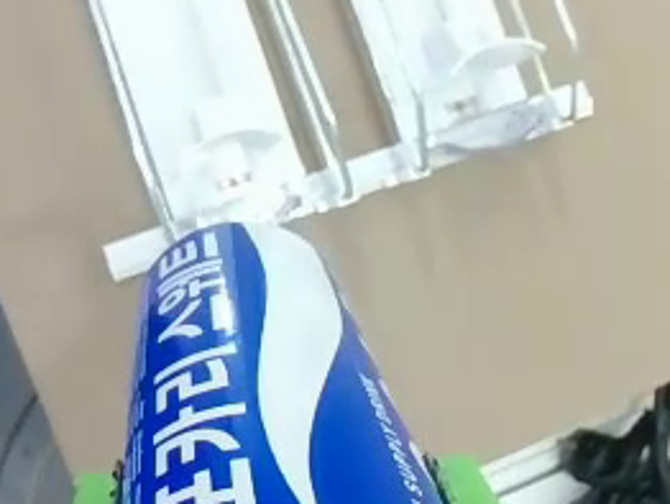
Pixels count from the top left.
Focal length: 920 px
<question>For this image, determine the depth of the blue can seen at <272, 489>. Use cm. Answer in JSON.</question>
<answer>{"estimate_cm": 11.1}</answer>
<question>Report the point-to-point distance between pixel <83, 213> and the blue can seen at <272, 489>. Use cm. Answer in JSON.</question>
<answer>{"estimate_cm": 33.7}</answer>
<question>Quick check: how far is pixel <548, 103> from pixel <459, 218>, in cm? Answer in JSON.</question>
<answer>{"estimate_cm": 7.3}</answer>
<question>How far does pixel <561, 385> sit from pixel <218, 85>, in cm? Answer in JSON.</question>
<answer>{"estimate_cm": 22.7}</answer>
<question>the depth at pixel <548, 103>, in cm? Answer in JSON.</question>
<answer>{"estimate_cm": 41.7}</answer>
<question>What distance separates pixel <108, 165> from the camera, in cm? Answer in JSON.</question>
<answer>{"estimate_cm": 42.6}</answer>
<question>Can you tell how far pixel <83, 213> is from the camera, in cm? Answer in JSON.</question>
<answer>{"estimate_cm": 42.6}</answer>
